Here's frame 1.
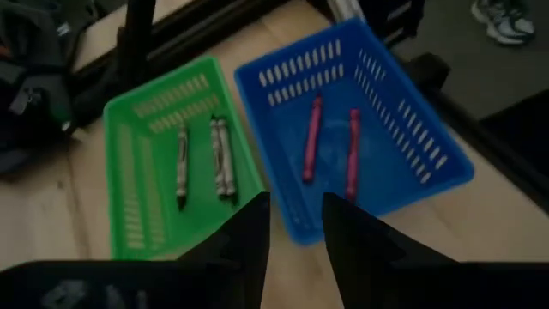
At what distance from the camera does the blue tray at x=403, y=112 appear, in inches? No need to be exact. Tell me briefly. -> 8 inches from the camera.
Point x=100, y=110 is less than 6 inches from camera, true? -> no
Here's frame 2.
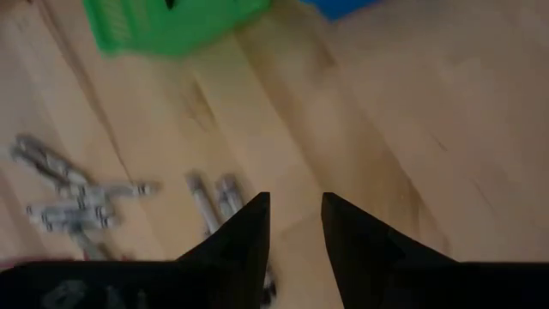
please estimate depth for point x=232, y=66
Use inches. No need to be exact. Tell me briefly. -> It's roughly 8 inches from the lens.
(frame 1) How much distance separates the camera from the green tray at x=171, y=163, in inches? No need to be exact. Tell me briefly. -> The green tray at x=171, y=163 sits about 11 inches away.
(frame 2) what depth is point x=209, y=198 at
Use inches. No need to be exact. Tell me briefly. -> The camera is 8 inches from point x=209, y=198.
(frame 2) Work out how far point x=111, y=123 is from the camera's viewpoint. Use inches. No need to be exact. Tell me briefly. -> I'd estimate 9 inches.
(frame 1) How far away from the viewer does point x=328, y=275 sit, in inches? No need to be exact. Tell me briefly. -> It's 8 inches away.
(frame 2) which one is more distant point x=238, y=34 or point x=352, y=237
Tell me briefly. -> point x=238, y=34
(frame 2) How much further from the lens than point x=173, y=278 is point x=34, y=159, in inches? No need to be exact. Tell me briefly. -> It's 8 inches deeper.
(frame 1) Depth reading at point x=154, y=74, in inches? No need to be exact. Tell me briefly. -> Roughly 12 inches.
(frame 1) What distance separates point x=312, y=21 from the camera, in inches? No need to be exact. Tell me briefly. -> 12 inches.
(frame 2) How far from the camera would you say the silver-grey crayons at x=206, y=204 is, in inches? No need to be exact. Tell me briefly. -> Depth: 8 inches.
